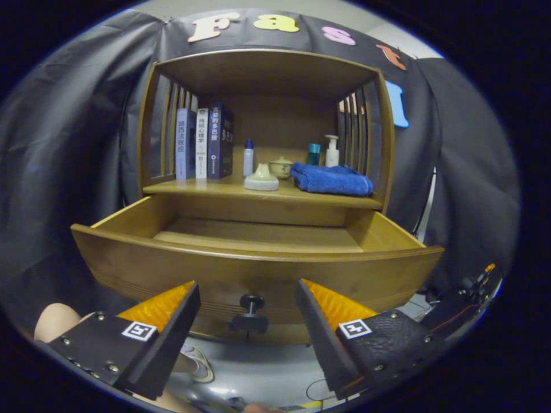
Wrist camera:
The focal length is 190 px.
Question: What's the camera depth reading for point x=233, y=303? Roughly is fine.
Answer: 17 cm

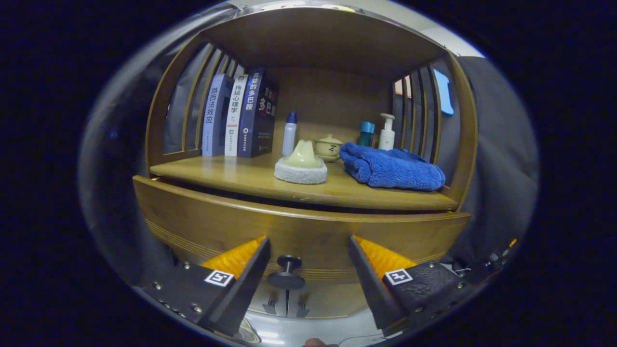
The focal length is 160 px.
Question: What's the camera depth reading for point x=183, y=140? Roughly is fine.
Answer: 25 cm

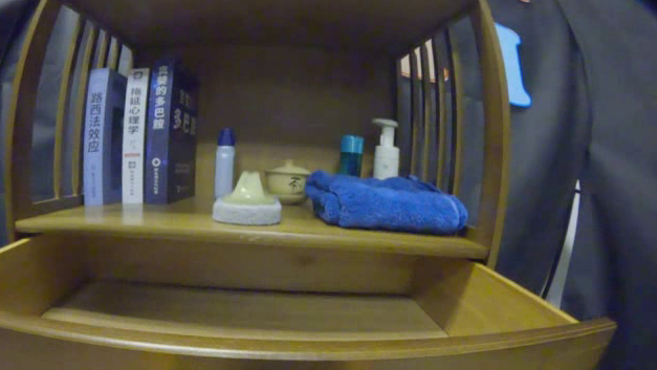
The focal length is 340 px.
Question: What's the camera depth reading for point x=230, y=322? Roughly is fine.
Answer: 33 cm

